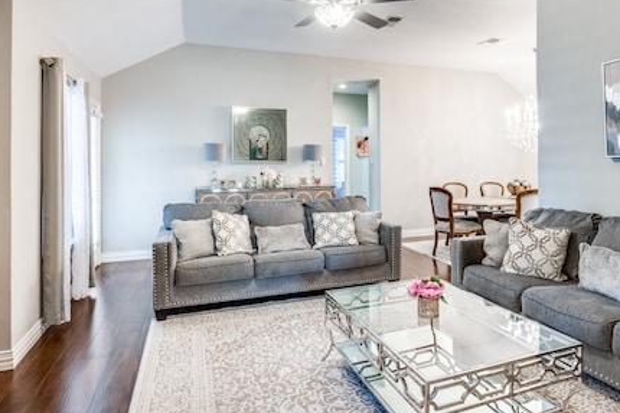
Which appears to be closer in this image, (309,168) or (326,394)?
(326,394)

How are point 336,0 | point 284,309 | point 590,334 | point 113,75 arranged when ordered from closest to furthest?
point 590,334, point 336,0, point 284,309, point 113,75

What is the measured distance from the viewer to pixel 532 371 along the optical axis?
237cm

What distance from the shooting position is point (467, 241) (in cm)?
368

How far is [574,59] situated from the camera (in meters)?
3.48

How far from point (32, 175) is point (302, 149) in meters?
3.91

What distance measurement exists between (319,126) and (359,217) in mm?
2692

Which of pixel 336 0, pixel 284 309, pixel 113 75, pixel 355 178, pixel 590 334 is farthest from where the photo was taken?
pixel 355 178

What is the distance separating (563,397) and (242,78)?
222 inches

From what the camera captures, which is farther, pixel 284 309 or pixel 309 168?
pixel 309 168

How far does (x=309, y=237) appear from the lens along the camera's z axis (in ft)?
15.0

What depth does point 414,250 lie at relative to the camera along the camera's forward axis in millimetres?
6308

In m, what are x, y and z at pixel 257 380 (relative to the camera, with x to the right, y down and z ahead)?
(-0.30, 1.04, 2.80)

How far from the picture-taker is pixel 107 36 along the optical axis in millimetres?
4602

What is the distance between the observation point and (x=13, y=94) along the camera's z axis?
120 inches

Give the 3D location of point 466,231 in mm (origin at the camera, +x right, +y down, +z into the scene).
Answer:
(2132, 338, 5747)

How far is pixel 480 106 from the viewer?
7.72 metres

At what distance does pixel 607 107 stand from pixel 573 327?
6.03 ft

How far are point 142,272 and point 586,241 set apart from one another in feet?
15.8

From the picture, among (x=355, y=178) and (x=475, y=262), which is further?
(x=355, y=178)

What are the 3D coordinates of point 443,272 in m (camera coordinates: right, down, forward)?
(1.58, 0.76, 5.04)

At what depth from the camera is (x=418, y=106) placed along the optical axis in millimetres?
7388

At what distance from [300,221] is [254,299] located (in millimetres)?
876
